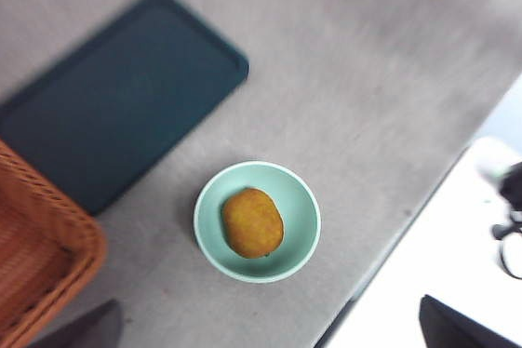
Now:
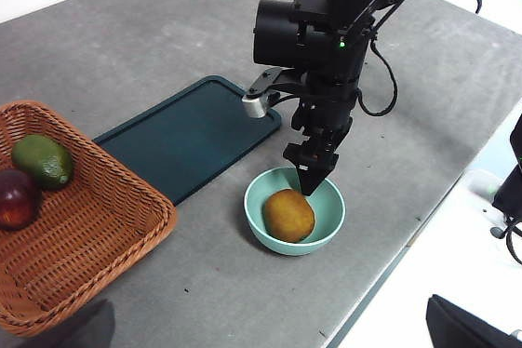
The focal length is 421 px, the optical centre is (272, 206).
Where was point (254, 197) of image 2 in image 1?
[210, 200]
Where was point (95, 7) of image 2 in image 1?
out of view
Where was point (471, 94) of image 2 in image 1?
[495, 21]
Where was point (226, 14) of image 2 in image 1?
out of view
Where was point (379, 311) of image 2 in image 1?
[351, 337]
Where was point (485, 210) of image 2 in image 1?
[488, 201]
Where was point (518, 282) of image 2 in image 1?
[510, 295]
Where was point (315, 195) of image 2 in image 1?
[285, 196]
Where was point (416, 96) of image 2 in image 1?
[426, 23]
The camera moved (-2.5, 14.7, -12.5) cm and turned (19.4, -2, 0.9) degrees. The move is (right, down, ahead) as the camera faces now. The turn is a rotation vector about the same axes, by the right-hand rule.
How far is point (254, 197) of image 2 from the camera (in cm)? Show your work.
In image 1: (210, 200)
Lens distortion: small
Corrected for the turn = (210, 200) rotated by (-19.4, 2, -0.9) degrees = (223, 348)
Disparity in y = 348 − 197 = 151 px
Pixels from centre = 348 − 206 = 142 px
Depth = (focal length × move down − pixels from centre × move ahead) ÷ disparity = (421 × 14.7 − 142 × (-12.5)) ÷ 151 = (6188.7 − (-1775)) ÷ 151 = 7963.7 ÷ 151 = 52.7 cm
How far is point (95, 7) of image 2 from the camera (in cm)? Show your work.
In image 1: out of view, so can't triangulate
Depth ≈ 81.6 cm
